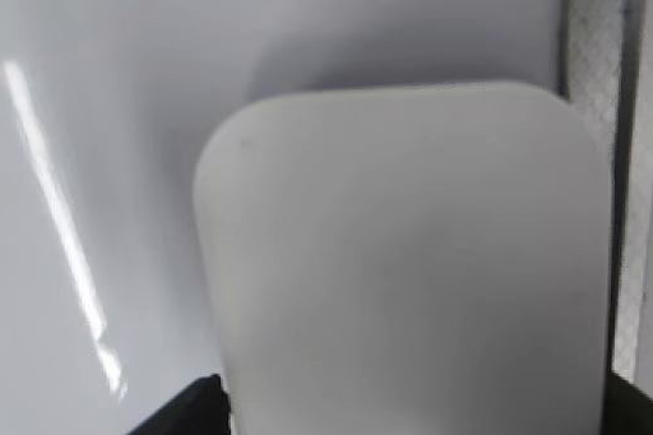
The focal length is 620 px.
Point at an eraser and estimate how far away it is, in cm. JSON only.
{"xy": [404, 331], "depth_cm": 9.6}
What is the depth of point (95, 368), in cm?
15.0
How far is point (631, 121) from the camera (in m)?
0.11
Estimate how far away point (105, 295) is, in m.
0.14
